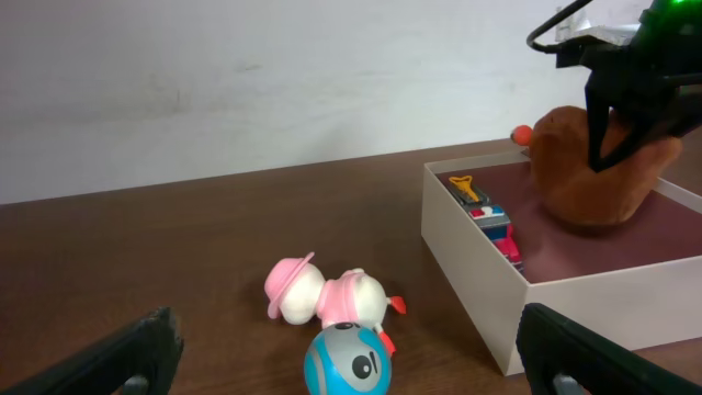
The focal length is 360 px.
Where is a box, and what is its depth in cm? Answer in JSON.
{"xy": [634, 300], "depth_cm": 22.7}
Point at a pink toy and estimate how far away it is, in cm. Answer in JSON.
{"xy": [347, 300], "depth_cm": 28.4}
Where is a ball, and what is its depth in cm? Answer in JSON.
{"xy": [347, 357], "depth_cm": 22.0}
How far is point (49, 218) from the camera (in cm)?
51.9
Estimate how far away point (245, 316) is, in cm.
33.0
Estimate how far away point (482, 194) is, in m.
0.363
